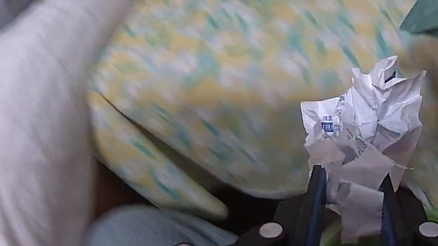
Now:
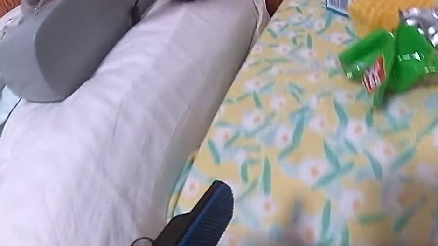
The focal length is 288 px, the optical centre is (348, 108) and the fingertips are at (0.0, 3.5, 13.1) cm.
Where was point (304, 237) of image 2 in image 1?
[188, 71]
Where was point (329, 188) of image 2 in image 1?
[209, 39]
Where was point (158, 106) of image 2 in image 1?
[91, 8]
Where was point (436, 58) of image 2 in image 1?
out of view
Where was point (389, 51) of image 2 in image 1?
out of view
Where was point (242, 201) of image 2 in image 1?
[147, 56]
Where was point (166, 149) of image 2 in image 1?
[95, 34]
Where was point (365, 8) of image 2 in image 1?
out of view
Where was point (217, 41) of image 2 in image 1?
out of view
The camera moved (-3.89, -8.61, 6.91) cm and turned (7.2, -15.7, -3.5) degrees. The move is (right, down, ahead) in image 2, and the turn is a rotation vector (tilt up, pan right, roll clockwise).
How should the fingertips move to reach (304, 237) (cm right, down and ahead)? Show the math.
Match in image 1: (188, 71)
Lens distortion: too large to triangulate
Depth by eye ≈ 15.8 cm
Right of the camera ≈ -2.6 cm
Down from the camera ≈ 7.7 cm
From the fingertips = (right, down, depth) - fingertips = (-2.6, 7.7, 15.8) - (0.0, 3.5, 13.1) = (-2.6, 4.2, 2.7) cm
Between the fingers? no
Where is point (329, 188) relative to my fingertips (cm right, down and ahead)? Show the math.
Match in image 1: (209, 39)
Lens distortion: too large to triangulate
Depth by eye ≈ 17.9 cm
Right of the camera = (x - centre x) * depth / focal length = (329 - 348) * 17.9 / 288 = -1.2 cm
Down from the camera = (y - centre y) * depth / focal length = (188 - 108) * 17.9 / 288 = 5.0 cm
From the fingertips = (right, down, depth) - fingertips = (-1.2, 5.0, 17.9) - (0.0, 3.5, 13.1) = (-1.2, 1.5, 4.8) cm
Between the fingers? no
